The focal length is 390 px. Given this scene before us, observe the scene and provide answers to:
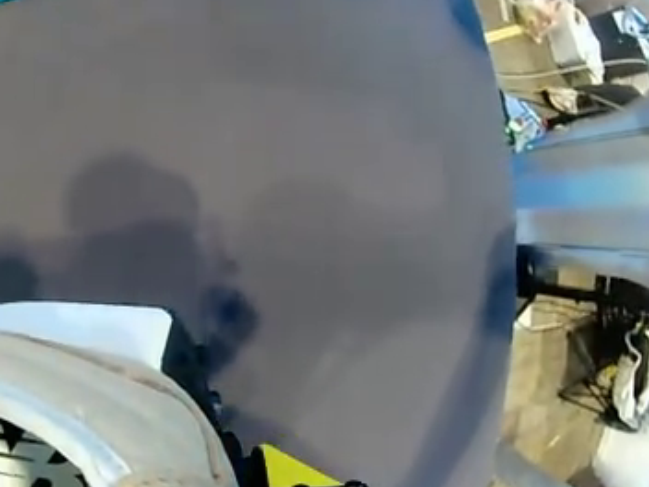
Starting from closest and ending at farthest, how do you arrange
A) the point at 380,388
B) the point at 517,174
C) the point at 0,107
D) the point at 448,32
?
the point at 0,107 < the point at 380,388 < the point at 448,32 < the point at 517,174

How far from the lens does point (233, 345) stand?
1.231 feet

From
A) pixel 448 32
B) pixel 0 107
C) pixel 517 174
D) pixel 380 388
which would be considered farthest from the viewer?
pixel 517 174

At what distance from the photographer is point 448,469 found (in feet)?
1.646

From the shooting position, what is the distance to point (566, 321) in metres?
1.825

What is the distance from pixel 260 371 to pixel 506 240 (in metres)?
0.390

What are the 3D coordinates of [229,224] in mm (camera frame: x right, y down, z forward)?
(-92, -20, 375)

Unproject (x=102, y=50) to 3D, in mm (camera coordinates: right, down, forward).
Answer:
(-214, -212, 324)

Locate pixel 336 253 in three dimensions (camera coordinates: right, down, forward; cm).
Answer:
(1.3, 1.1, 42.0)

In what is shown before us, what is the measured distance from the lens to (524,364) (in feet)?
5.508

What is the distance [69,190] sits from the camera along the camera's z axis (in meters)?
0.312

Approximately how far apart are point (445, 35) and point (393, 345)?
43.8 centimetres

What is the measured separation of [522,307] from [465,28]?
35.51 inches

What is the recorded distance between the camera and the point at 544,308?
1.718 m

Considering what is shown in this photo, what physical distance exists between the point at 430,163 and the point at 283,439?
373 millimetres

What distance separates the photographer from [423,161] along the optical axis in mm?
469

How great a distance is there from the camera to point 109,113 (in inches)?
12.93

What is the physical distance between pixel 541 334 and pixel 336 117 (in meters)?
1.792

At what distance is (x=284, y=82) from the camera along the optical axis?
15.78 inches

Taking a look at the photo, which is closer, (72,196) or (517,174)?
(72,196)

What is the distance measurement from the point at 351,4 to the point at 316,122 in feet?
0.615

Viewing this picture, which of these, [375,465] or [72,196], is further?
[375,465]
